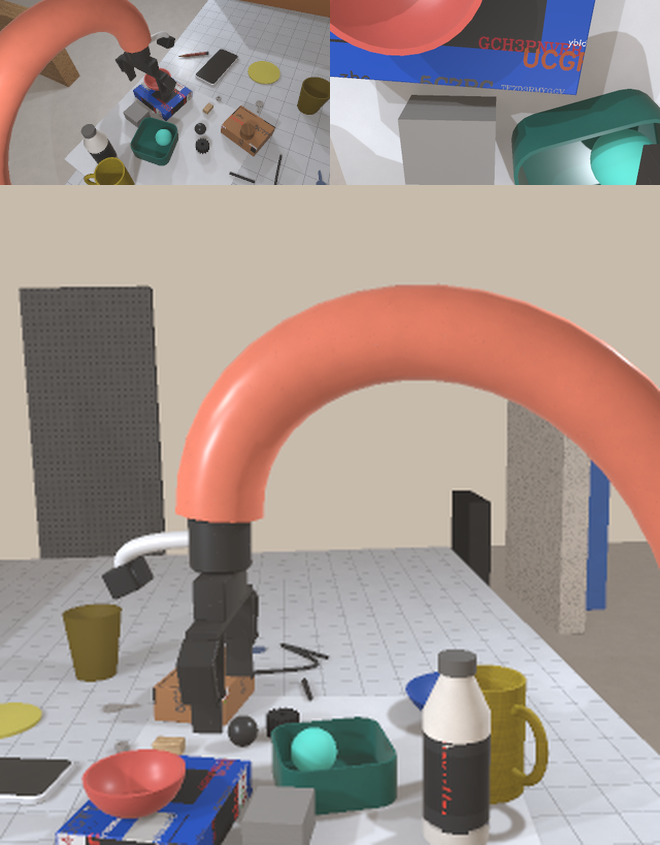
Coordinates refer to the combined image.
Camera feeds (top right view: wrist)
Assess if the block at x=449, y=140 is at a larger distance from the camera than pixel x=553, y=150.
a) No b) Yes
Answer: a
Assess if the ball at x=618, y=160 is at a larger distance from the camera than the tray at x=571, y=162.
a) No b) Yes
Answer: a
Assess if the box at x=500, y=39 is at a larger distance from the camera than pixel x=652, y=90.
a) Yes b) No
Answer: b
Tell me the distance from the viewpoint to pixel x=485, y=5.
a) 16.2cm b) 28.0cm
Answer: a
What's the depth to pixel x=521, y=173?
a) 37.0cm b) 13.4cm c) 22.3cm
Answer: c
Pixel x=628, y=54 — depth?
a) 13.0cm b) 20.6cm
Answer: b
